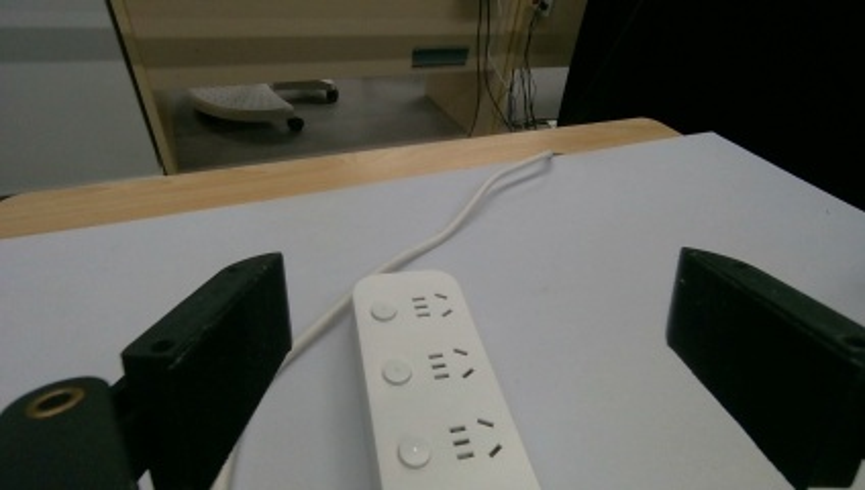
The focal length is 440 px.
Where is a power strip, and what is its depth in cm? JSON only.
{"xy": [445, 439], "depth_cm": 20.3}
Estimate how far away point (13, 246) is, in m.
0.308
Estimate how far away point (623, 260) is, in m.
0.369
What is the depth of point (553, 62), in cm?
165.5
